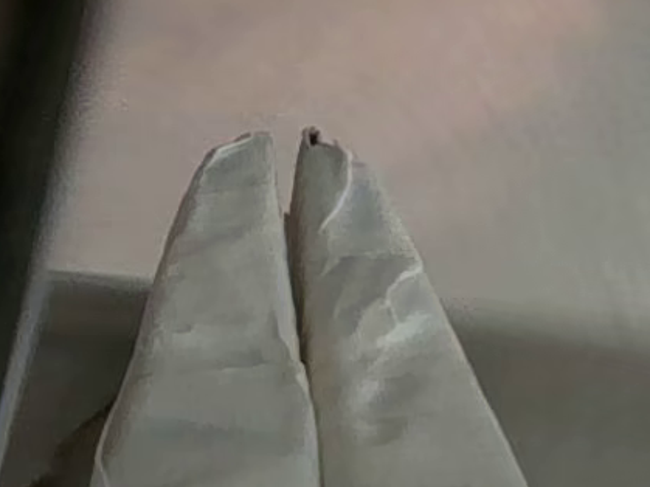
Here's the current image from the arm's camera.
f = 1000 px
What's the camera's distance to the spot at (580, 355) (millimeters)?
Roughly 420 millimeters from the viewpoint.

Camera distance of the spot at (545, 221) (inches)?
17.0 inches, roughly.

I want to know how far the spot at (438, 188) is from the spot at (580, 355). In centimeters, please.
Approximately 9.1 centimeters.

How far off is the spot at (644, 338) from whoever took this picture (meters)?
Maybe 0.415 meters.

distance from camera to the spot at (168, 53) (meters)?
Roughly 0.496 meters.

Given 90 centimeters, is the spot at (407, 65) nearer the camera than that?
Yes.

